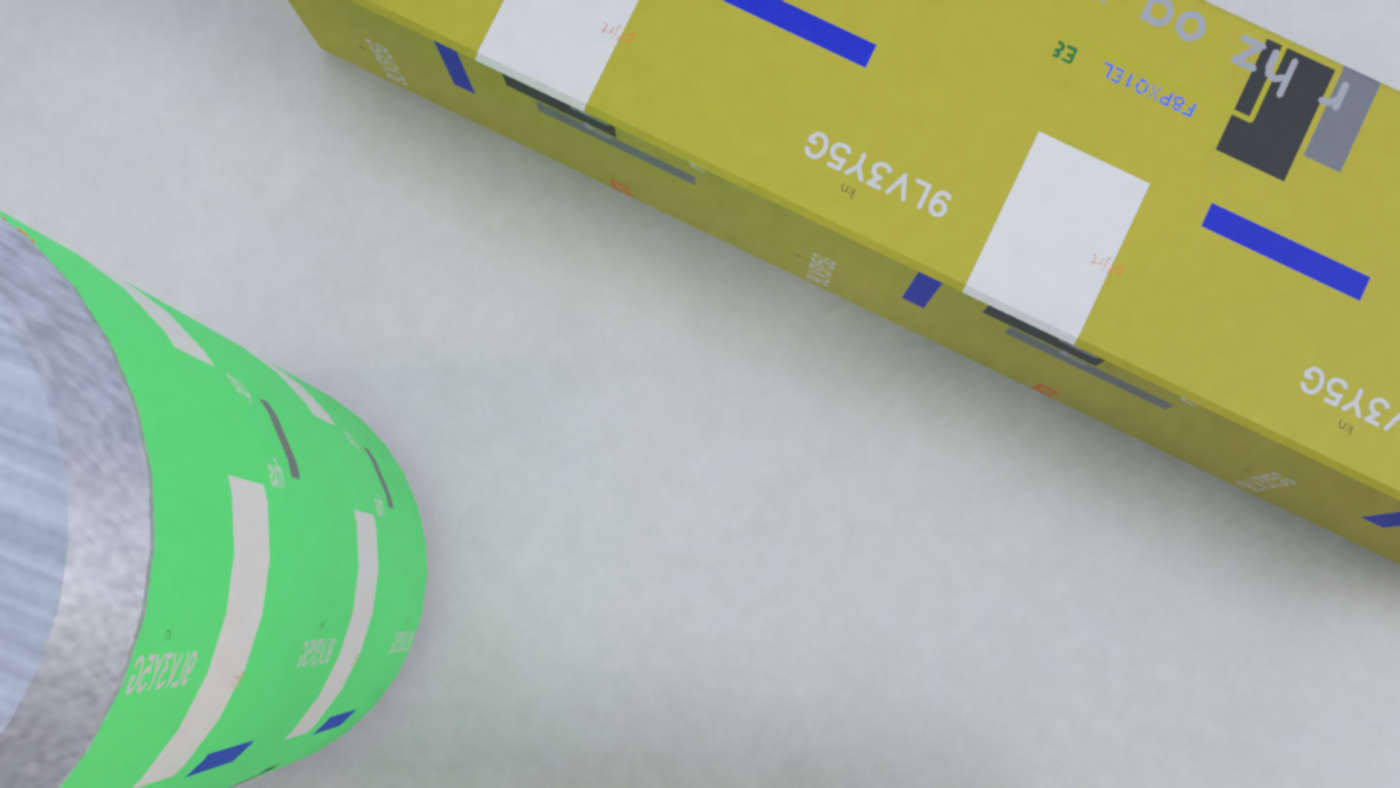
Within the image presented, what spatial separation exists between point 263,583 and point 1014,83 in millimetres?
110

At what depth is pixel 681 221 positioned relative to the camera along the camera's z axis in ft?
0.85

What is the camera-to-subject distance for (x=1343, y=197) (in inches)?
8.62

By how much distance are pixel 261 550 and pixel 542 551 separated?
0.10 metres

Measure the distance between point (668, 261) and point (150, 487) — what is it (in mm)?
139

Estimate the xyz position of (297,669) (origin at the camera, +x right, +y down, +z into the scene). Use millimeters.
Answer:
(-38, 26, 179)

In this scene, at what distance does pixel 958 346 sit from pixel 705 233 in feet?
0.12

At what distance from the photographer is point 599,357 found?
25.6cm

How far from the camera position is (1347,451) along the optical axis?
0.708 feet

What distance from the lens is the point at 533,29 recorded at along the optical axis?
0.22 m

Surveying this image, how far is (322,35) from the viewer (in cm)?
25.1

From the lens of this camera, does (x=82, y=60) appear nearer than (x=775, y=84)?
No

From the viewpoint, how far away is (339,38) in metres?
0.25

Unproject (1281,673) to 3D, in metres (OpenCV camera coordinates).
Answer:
(0.077, 0.037, 0.251)

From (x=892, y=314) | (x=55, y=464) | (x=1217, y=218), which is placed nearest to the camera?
(x=55, y=464)

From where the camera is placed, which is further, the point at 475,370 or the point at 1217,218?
the point at 475,370

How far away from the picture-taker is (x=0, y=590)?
11.9 centimetres

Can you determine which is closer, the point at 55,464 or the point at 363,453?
the point at 55,464

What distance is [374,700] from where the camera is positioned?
0.794ft

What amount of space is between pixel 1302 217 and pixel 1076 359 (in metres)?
0.03

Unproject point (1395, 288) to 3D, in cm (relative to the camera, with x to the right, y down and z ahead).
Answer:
(8.0, -1.2, 21.8)

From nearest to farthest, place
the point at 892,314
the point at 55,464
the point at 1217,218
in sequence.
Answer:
the point at 55,464 → the point at 1217,218 → the point at 892,314

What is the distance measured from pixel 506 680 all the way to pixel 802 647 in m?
0.04
